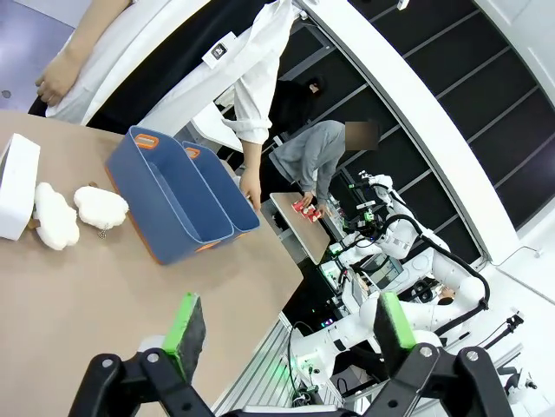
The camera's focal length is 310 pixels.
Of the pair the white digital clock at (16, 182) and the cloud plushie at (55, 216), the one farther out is the cloud plushie.
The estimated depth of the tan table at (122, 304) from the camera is 41 centimeters.
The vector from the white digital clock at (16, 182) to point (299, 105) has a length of 296 centimeters.
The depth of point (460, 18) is 359 centimeters.
